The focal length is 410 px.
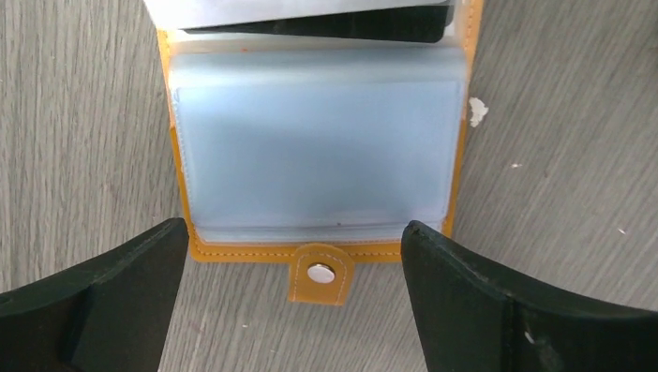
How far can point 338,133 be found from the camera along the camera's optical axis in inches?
5.22

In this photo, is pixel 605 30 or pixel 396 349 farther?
pixel 396 349

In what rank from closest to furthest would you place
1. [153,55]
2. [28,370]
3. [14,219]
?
[28,370], [153,55], [14,219]

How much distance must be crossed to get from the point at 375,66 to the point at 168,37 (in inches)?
2.60

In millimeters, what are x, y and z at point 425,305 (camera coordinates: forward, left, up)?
(125, -29, -36)

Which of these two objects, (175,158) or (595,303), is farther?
(175,158)

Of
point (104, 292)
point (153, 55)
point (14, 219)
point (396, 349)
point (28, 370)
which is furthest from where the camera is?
point (396, 349)

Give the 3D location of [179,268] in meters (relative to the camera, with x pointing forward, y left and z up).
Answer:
(0.139, 0.053, -0.029)

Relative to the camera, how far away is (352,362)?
0.19 metres

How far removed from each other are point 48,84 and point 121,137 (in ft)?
0.10

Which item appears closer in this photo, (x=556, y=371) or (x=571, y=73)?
(x=556, y=371)

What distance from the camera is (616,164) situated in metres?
0.16

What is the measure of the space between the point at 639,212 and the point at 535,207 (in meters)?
0.04

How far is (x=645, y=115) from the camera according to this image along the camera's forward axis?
0.15 metres

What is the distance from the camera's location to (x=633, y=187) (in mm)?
163

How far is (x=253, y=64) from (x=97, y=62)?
5.7 cm

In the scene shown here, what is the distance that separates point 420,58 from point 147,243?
9.8cm

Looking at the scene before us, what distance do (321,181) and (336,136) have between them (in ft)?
0.06

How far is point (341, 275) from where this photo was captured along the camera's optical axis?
0.506ft

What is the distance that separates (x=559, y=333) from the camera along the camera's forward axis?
0.06 meters

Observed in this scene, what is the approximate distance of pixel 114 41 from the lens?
13.0 cm

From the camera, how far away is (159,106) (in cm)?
14.0

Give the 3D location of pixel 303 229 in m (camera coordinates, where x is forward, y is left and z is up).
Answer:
(0.149, 0.010, -0.016)
